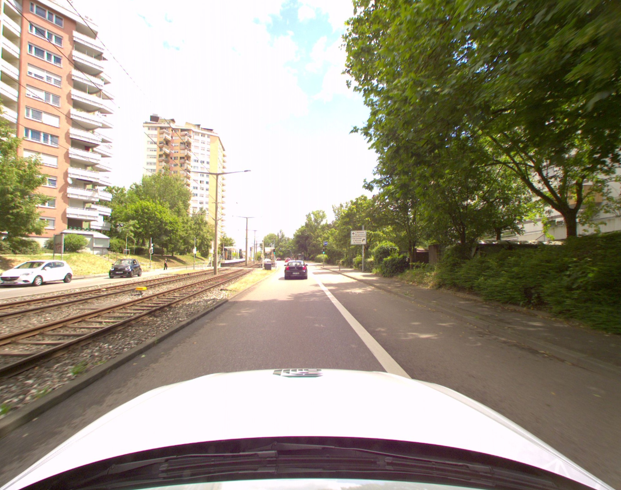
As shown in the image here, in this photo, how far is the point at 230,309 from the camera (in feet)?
28.8

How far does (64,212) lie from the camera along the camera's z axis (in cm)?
3877

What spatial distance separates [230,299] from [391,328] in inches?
256

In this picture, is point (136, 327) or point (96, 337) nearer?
point (96, 337)

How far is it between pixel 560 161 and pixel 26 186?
26.4 m

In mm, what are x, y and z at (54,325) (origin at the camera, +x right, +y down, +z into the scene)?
(-5893, 1840, 6396)

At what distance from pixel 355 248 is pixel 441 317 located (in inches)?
1329

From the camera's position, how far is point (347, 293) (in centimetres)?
1278

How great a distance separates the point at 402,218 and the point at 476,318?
1226 cm

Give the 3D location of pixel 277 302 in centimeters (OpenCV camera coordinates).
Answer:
(-118, 199, 1022)

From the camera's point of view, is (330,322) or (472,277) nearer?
(330,322)

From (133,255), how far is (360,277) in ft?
118

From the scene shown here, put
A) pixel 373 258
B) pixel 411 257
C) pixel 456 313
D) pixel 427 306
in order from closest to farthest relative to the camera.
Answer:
1. pixel 456 313
2. pixel 427 306
3. pixel 411 257
4. pixel 373 258

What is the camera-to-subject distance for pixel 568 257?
7647mm

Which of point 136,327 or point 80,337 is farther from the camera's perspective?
point 136,327

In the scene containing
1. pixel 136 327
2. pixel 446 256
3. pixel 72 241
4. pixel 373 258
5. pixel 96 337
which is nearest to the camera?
pixel 96 337

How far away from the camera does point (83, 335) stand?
602 cm

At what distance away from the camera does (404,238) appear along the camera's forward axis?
17.6 m

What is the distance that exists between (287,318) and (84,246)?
44437 millimetres

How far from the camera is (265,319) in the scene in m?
7.26

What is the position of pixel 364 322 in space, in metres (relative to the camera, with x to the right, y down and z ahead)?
(1.26, 1.81, 7.05)

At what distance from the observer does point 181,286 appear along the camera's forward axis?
14.9 m

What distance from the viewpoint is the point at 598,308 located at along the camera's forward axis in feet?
20.0
